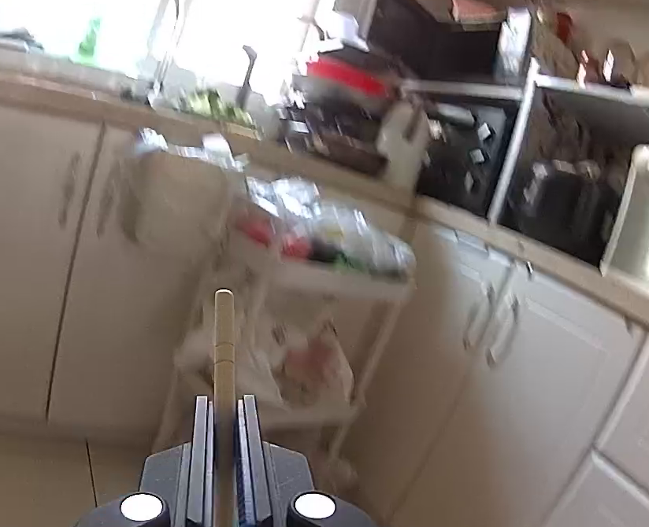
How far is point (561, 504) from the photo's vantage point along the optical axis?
727 mm

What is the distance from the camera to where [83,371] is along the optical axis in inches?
36.62

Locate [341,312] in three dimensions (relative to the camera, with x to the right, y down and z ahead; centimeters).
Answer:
(4.0, 11.3, 112.5)

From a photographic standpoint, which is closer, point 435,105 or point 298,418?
point 298,418

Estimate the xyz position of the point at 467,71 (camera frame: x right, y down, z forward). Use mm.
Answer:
(486, -611, 1446)

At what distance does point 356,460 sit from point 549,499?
560mm

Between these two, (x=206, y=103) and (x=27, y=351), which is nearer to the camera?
(x=27, y=351)

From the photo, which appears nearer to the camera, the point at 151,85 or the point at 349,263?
the point at 349,263

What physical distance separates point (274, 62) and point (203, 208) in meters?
0.965

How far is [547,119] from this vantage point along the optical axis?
4.071 feet

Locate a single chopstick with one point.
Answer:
(222,376)

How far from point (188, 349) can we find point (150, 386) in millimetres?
278

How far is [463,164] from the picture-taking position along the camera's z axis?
131.2 centimetres

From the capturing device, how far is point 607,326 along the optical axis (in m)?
0.745

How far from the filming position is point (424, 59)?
1530 millimetres

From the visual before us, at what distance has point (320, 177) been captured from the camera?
105.1cm

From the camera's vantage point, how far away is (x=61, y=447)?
3.161 feet

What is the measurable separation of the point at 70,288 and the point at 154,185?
299 mm
